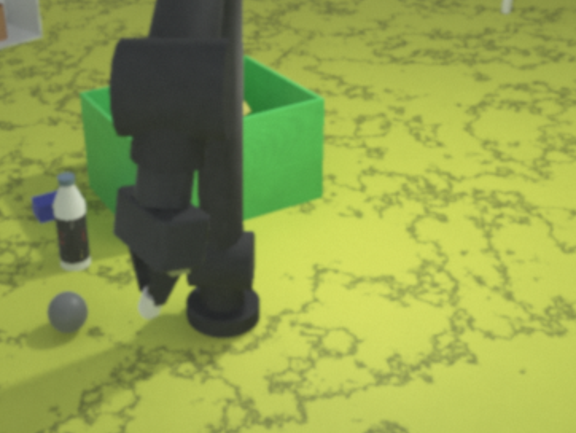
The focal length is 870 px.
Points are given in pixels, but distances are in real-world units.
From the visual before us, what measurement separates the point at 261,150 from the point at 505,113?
777 mm

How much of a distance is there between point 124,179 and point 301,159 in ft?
1.17

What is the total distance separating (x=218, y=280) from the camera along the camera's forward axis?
1.38m

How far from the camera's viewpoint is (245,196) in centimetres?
170.9

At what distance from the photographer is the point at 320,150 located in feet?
5.78

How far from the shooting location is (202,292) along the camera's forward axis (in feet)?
4.66

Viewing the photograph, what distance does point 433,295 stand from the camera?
153.6 cm

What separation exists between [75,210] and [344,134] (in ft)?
2.58

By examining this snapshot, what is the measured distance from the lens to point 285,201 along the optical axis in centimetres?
177.1

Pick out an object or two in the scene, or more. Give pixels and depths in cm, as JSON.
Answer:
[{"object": "bottle", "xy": [70, 225], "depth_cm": 152.2}, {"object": "ball", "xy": [67, 312], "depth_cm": 137.7}]

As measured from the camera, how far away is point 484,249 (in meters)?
1.66

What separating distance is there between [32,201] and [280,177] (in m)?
0.51

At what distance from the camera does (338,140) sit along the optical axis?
205.6 cm

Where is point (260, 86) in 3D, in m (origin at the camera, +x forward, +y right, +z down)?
(1.898, -0.059, -0.283)

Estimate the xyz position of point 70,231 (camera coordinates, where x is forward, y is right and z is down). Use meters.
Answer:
(1.529, -0.386, 0.029)
